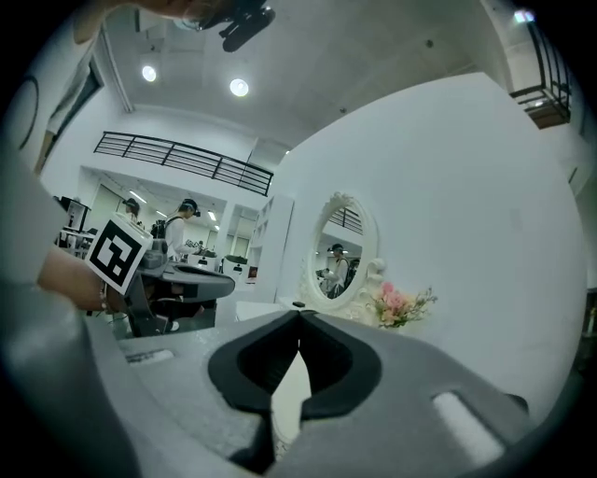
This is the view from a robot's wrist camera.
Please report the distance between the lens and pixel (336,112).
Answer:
roughly 11.9 feet
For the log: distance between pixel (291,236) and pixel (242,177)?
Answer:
roughly 11.1 feet
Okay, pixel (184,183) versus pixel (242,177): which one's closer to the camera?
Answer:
pixel (184,183)
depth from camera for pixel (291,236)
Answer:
roughly 5.0 feet
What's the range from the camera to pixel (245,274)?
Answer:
roughly 7.0 feet
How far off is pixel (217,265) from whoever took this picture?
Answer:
roughly 10.3 feet
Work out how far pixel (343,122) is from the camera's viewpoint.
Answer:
roughly 3.8 feet
